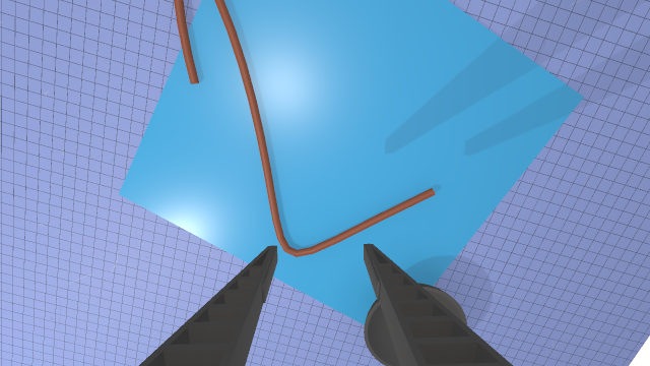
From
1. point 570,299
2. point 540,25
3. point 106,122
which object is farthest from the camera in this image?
point 570,299

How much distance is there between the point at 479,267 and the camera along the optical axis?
0.810ft

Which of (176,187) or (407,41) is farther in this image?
(176,187)

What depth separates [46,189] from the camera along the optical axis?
0.237m

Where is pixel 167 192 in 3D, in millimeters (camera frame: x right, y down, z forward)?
(-134, 8, 234)

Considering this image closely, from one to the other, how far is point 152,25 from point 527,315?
0.402 metres

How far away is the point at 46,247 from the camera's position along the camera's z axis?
25.1cm

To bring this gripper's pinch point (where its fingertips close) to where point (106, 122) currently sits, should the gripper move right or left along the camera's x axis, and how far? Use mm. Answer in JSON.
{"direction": "left", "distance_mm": 174}

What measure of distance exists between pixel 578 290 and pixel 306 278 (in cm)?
24.7

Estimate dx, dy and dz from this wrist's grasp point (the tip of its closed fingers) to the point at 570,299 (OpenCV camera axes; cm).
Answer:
(22.7, 6.7, 9.3)

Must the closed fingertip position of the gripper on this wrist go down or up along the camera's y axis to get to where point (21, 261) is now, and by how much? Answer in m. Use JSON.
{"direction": "down", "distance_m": 0.033}

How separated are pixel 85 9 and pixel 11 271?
0.247m

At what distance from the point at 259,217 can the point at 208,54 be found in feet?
0.437

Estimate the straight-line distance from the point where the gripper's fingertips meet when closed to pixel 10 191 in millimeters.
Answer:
283

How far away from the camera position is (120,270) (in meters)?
0.255

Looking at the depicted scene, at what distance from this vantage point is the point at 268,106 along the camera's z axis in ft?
0.706

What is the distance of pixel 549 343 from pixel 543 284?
0.066m

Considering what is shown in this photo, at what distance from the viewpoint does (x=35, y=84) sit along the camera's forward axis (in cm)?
21.6

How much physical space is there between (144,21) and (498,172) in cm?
29.6

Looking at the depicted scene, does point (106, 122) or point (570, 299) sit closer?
point (106, 122)

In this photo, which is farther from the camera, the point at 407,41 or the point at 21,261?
the point at 21,261

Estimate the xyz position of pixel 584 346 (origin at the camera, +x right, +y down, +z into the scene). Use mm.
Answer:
(249, 157, 264)

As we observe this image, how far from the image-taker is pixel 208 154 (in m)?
0.225

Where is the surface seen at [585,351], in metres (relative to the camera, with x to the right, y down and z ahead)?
(0.251, 0.162, 0.266)

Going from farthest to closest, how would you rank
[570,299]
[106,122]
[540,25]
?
[570,299] → [106,122] → [540,25]

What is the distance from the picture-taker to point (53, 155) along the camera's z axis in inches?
9.05

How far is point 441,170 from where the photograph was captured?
225mm
